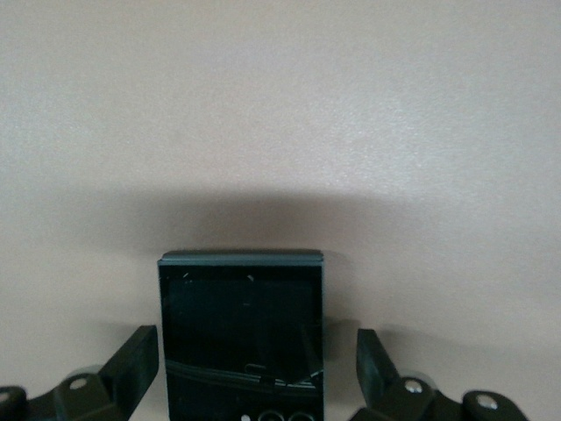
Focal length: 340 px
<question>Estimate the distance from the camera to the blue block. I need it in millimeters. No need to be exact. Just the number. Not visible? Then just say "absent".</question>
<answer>absent</answer>
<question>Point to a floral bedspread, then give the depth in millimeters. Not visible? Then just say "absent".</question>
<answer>absent</answer>
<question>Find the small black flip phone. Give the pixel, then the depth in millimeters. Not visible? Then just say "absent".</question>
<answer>[241, 333], 143 millimetres</answer>
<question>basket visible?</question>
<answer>No.</answer>
